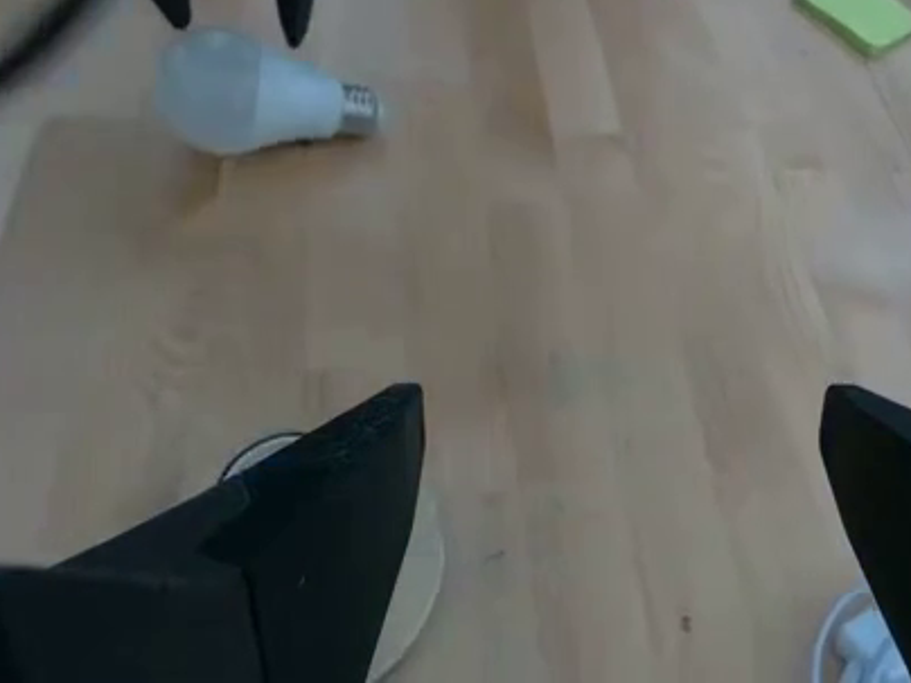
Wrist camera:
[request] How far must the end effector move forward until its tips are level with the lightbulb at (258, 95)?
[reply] 233 mm
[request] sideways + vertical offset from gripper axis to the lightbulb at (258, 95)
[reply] left: 141 mm, up: 19 mm
